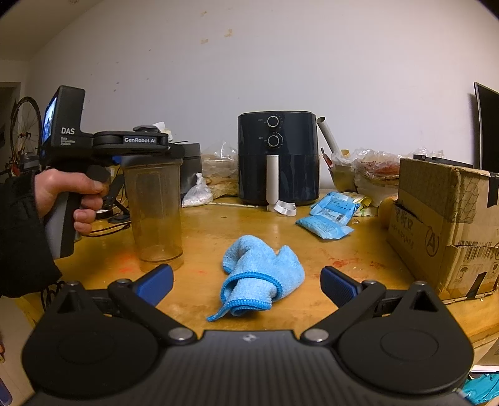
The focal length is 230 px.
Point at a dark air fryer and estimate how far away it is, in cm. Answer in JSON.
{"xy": [286, 134], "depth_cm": 63.9}
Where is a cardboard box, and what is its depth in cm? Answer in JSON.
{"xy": [444, 221], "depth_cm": 19.5}
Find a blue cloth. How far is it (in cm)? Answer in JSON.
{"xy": [262, 276], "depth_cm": 21.7}
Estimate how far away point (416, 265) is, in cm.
27.1
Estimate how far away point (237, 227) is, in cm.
53.7
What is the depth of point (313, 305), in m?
0.252
